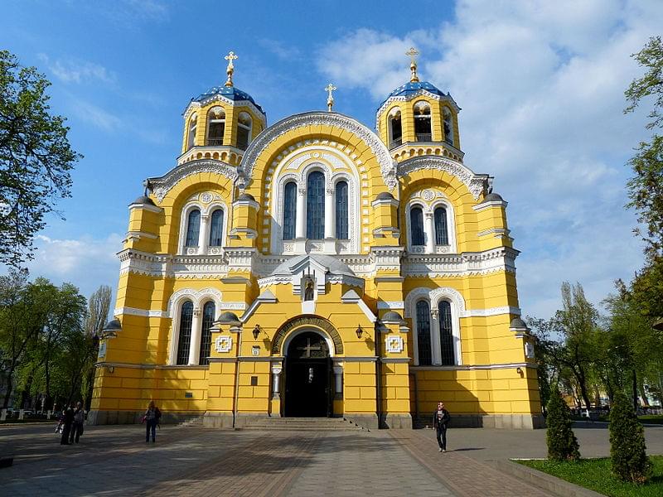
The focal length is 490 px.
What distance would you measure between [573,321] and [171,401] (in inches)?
1400

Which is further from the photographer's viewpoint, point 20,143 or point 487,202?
point 487,202

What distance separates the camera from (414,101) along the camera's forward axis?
3138 cm

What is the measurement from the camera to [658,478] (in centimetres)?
936

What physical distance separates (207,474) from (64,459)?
516cm

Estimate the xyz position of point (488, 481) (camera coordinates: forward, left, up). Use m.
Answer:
(10.11, -3.21, -4.77)

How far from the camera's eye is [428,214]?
92.7 feet

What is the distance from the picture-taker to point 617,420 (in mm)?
9430

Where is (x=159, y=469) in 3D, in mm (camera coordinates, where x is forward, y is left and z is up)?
(11570, 4028, -5173)

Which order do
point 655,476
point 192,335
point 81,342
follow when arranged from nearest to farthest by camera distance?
point 655,476, point 192,335, point 81,342

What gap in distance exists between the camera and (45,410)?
5050 centimetres

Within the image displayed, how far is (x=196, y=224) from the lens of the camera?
28.9 metres

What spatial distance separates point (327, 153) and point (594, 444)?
19.6 meters

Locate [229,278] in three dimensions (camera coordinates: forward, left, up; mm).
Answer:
(25516, 5244, -1562)

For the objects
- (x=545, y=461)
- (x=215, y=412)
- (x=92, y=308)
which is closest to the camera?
(x=545, y=461)

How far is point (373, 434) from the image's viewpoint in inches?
761

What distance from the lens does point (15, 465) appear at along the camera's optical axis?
1230 cm

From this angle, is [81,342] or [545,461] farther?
[81,342]

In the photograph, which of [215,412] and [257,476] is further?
[215,412]

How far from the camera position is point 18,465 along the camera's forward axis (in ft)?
40.0

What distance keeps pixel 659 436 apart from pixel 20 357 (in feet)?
149

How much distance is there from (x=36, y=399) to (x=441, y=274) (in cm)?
5448

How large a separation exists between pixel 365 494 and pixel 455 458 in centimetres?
555
